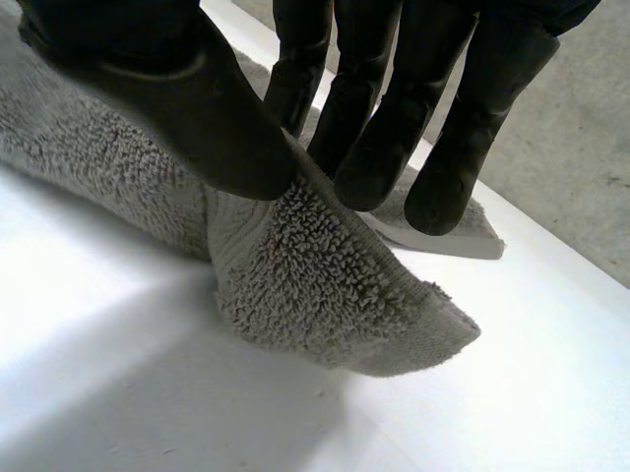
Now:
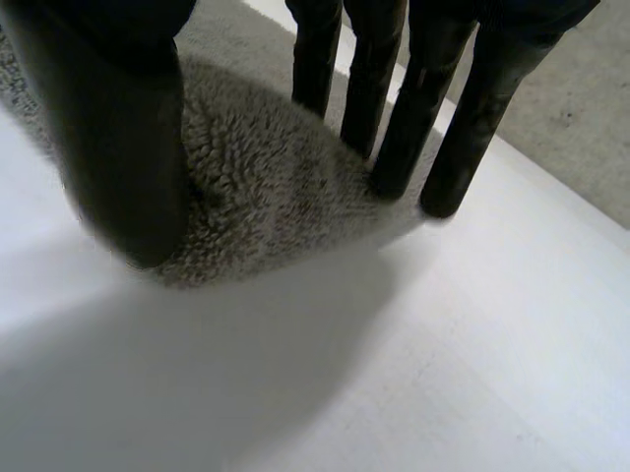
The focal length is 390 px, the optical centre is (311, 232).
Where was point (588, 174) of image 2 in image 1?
[499, 170]
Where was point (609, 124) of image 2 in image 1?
[514, 124]
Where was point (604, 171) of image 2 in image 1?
[513, 167]
